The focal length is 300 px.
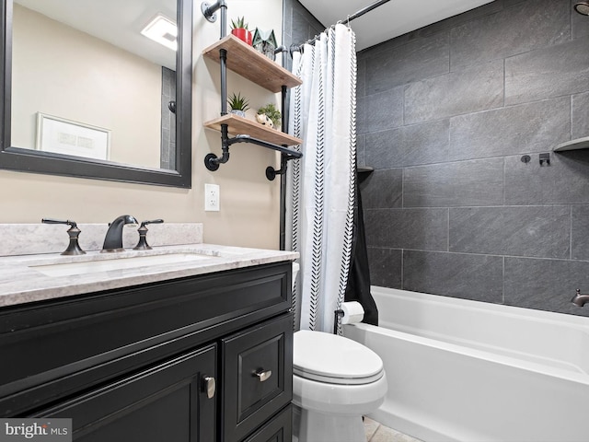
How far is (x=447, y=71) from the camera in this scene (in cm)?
223

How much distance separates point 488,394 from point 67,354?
5.28ft

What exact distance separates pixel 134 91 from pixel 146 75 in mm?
88

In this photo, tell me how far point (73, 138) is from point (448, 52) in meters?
2.44

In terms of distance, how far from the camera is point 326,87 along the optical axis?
1723 mm

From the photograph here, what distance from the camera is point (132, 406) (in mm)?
606

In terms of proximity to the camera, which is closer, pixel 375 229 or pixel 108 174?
pixel 108 174

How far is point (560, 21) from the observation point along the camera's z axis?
1.85 m

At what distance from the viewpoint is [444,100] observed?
2.25m

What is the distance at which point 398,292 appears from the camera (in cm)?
240

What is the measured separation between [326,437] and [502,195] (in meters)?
1.81

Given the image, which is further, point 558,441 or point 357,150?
point 357,150

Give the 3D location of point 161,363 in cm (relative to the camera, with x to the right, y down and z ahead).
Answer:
(-29, 31, 66)

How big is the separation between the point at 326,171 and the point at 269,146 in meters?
0.37

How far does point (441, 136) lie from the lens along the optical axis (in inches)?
88.8

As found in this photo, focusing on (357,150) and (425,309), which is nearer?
(425,309)

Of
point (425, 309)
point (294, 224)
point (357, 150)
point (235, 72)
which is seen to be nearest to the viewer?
point (235, 72)

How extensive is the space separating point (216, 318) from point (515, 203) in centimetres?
206

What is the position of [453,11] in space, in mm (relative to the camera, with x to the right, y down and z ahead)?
(1132, -1493, 2154)

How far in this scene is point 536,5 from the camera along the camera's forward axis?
1.93 meters

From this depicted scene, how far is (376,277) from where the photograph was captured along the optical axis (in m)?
2.55

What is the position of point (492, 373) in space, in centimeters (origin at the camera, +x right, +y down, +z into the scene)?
(88, 68, 134)

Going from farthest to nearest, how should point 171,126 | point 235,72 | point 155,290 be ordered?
point 235,72
point 171,126
point 155,290
